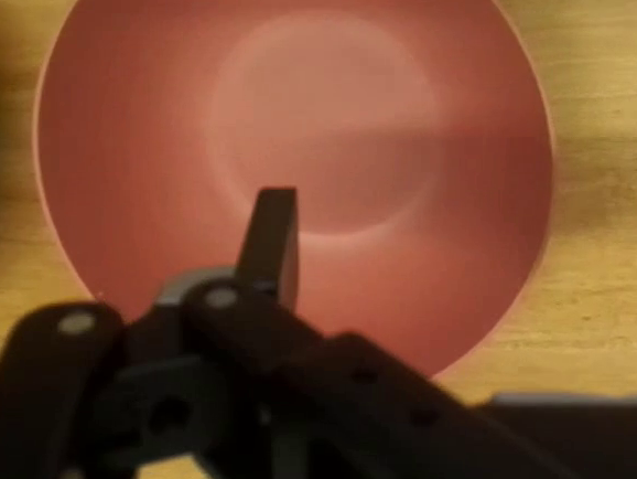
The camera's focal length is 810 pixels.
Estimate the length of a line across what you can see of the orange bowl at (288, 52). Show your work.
Physical size ≈ 16.9 cm
Opposite edges: (42, 75), (552, 169)
Size in the image = √((552 − 42)² + (169 − 75)²) = 519 px
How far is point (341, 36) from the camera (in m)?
0.308
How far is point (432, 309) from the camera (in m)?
0.289
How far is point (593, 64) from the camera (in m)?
0.298
